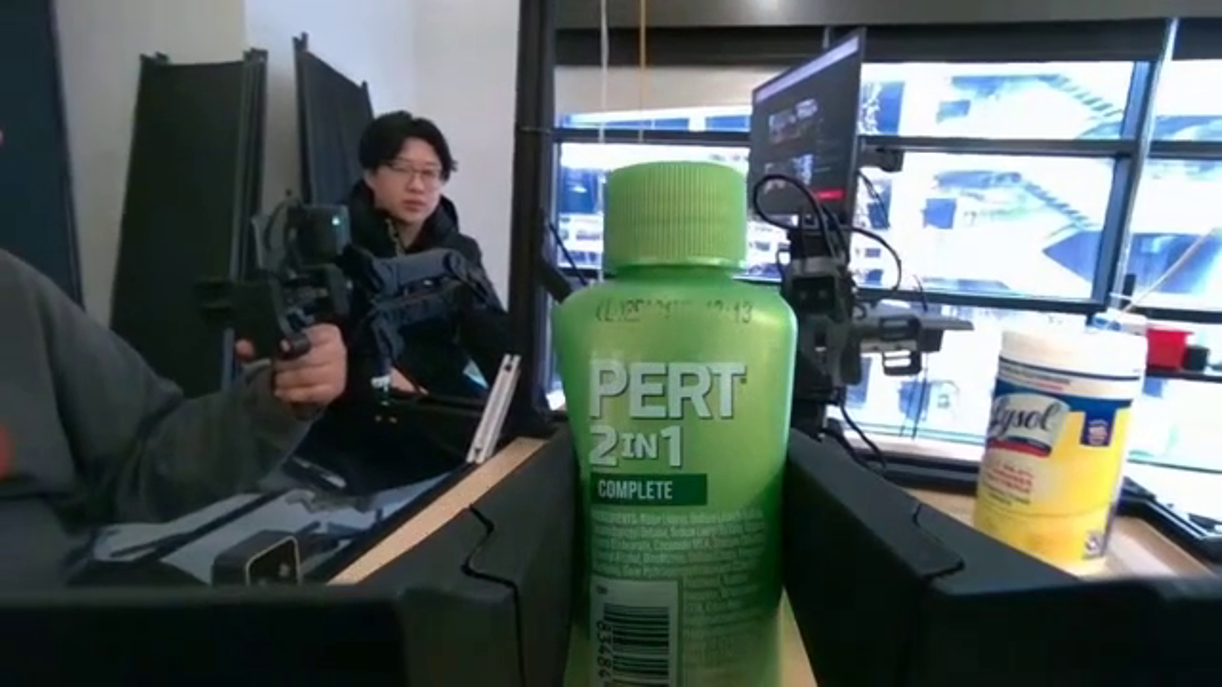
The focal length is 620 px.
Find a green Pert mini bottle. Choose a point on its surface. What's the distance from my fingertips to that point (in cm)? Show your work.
Where the fingertips would meet: pixel (683, 450), depth ≈ 10.9 cm
Green Pert mini bottle: pixel (676, 336), depth ≈ 8.5 cm
Ahead = object depth − fingertip depth = 8.5 − 10.9 = -2.4 cm
Right of the fingertips ≈ -0.3 cm
Down from the fingertips ≈ -2.0 cm
Straight-line distance = √(ahead² + right² + down²) = √((-2.4)² + (-0.3)² + (-2.0)²) = 3.1 cm
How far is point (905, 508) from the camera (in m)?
0.073
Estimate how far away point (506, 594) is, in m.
0.057
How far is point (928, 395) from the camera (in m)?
3.151
